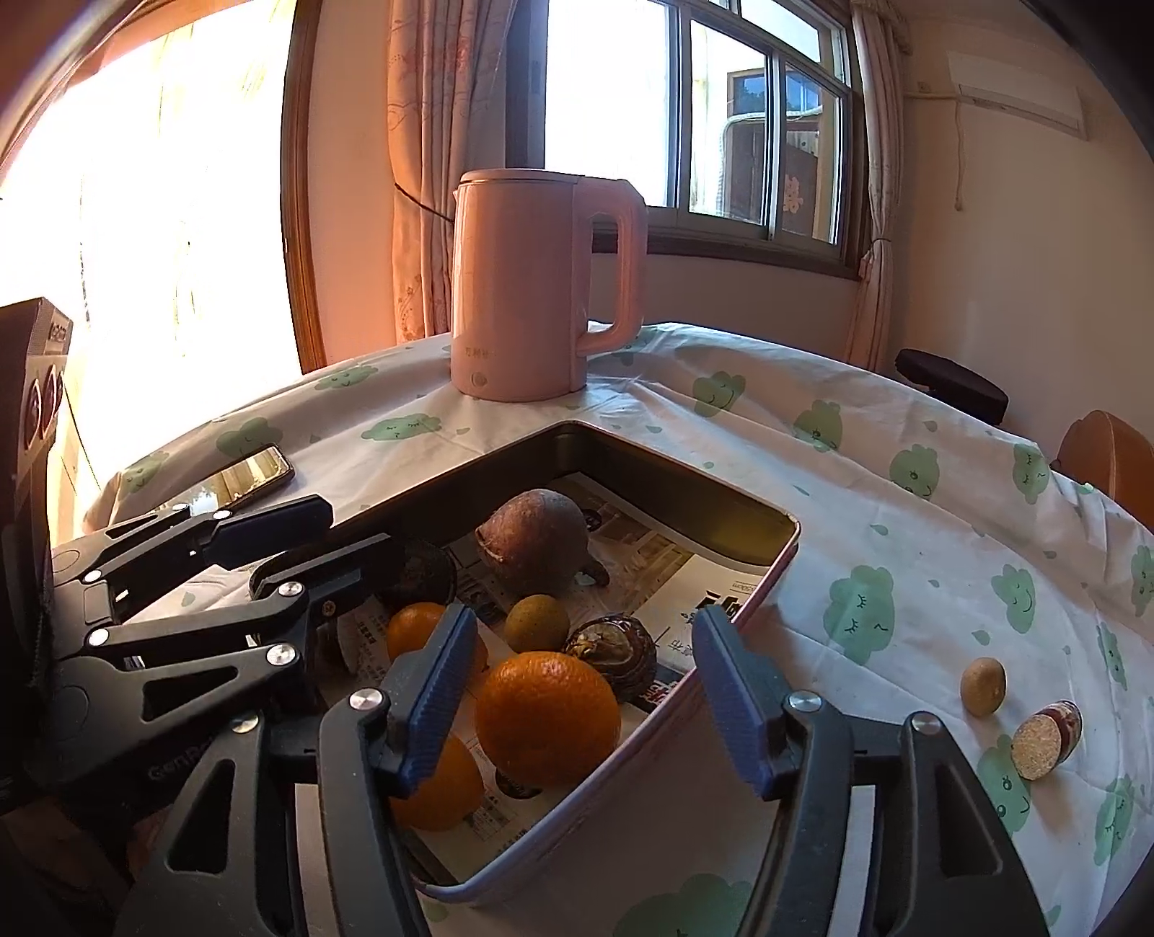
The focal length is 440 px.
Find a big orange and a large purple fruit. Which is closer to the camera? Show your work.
Big orange: pixel (549, 718), depth ≈ 11.2 cm
Large purple fruit: pixel (534, 552), depth ≈ 18.1 cm
Compare the depths: 11.2 < 18.1
Closer to the camera: big orange
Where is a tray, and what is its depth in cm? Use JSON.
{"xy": [688, 507], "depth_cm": 23.0}
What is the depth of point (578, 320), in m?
0.386
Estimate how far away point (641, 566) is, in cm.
22.4
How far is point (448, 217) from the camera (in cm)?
78.6
